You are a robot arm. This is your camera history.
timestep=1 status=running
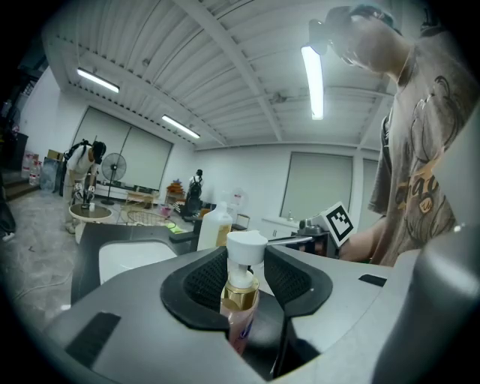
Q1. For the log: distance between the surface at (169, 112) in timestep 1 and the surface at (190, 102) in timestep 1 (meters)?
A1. 0.93

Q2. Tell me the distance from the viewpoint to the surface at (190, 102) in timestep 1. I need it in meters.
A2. 2.15

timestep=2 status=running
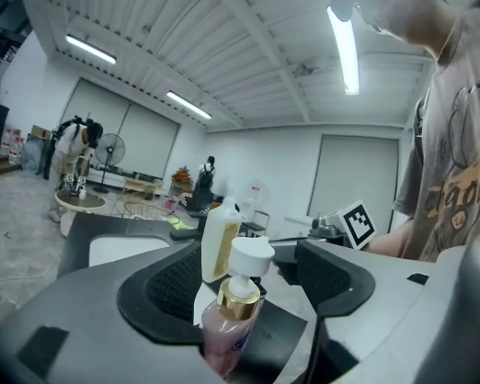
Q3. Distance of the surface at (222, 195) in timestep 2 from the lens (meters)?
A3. 4.00

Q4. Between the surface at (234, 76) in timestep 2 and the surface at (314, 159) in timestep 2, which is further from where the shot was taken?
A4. surface at (314, 159) in timestep 2

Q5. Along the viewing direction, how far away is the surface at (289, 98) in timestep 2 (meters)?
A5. 2.27

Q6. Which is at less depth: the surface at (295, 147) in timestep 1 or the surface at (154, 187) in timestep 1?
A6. surface at (295, 147) in timestep 1

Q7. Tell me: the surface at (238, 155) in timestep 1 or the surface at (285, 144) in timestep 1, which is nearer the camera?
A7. surface at (285, 144) in timestep 1

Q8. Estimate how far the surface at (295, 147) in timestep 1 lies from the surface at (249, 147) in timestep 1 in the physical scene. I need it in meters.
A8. 1.42

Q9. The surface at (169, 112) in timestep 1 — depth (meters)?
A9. 2.52

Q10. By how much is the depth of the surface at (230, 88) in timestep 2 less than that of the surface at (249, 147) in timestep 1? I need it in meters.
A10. 1.09

